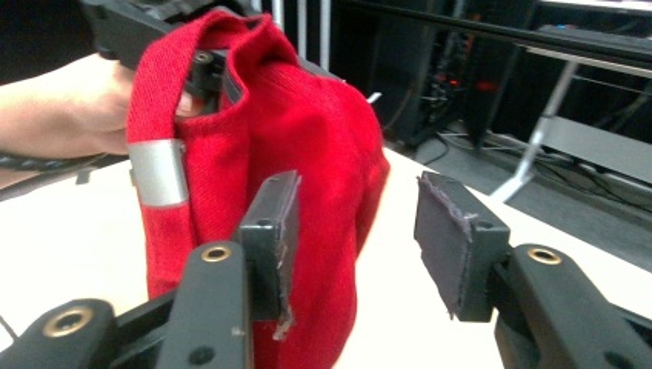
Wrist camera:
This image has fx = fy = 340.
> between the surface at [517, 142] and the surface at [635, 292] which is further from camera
The surface at [517, 142].
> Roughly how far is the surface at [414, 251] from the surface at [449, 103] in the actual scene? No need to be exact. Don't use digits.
One hundred eighty-two centimetres.
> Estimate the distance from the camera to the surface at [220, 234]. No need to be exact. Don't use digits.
Twelve centimetres.
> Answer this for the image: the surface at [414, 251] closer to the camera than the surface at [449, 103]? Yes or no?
Yes.
